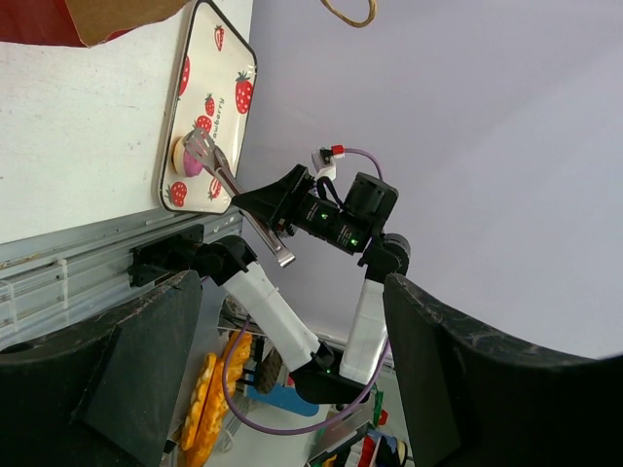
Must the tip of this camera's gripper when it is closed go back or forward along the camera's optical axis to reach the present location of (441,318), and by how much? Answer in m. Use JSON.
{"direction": "back", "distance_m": 0.054}

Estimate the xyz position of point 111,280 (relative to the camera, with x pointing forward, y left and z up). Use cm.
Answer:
(57.4, 29.2, -6.6)

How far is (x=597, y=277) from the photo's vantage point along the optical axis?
77.7 centimetres

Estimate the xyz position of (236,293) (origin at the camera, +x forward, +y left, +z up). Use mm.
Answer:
(652, 117, -96)

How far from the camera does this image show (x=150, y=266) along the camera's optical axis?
0.632 m

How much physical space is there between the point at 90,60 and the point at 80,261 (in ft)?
0.830

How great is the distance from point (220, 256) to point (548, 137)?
667 mm

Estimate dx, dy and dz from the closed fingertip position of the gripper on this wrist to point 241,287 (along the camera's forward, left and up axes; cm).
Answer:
(49.8, 10.1, -6.8)

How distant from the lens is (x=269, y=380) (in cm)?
199.9

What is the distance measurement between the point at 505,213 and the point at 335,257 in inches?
15.19

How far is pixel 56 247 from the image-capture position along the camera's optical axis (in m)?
0.469

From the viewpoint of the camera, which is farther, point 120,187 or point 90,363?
point 120,187

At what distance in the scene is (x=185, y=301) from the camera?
130mm

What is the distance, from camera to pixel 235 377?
3.440ft

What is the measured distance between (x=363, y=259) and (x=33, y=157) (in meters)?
0.430

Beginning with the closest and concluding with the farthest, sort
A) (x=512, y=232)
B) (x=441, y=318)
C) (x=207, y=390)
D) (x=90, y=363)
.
(x=90, y=363), (x=441, y=318), (x=512, y=232), (x=207, y=390)

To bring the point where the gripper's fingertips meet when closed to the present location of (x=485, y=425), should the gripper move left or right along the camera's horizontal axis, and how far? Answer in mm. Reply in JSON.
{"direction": "right", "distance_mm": 37}

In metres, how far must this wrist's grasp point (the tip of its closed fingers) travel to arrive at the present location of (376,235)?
0.432

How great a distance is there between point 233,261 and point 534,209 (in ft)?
2.022

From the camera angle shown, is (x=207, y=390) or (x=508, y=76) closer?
(x=508, y=76)

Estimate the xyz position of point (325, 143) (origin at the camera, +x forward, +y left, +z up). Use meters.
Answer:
(0.867, -0.048, 0.213)

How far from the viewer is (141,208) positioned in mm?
599

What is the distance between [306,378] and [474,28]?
2.378 feet

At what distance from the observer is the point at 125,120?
52.2 centimetres

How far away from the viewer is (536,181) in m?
0.766

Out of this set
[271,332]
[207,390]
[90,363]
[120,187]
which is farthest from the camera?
[207,390]
